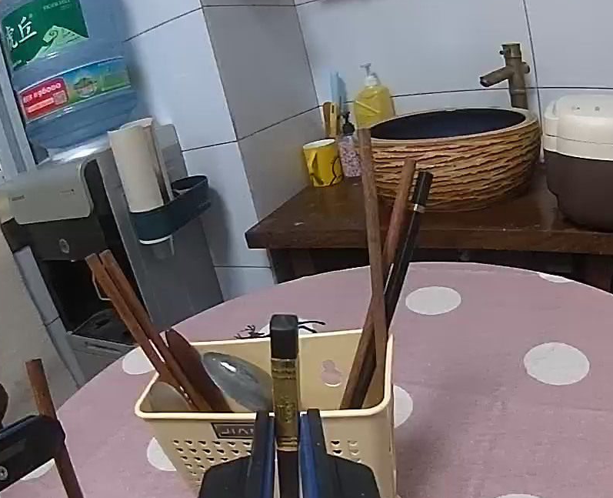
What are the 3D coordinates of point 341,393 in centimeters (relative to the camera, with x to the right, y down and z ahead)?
(2.3, 9.1, 28.9)

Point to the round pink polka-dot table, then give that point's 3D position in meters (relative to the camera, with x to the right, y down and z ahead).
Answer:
[592,422], at (0.252, 0.142, 0.336)

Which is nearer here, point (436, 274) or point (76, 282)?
point (436, 274)

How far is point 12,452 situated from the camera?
13.9 cm

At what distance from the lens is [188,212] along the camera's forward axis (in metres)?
0.931

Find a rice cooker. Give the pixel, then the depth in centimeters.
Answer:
(607,168), 58.7 centimeters

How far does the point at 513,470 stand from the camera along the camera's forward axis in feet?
1.043

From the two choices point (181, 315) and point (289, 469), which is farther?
point (181, 315)

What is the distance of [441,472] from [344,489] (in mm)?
295

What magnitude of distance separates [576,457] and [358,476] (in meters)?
0.322

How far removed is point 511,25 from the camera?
970 mm

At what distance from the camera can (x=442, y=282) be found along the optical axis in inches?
24.25

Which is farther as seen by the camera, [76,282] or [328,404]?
[76,282]

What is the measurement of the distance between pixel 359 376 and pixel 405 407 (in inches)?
6.93

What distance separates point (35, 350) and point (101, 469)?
77.5 cm

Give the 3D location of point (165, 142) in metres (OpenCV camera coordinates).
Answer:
(-0.312, -0.244, 1.014)

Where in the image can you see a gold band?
(284, 414)

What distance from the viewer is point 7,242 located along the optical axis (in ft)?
3.186

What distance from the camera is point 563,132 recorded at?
24.67 inches

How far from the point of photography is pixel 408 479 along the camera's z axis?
337 millimetres

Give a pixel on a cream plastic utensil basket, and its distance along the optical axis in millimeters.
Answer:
(192, 441), 242 millimeters
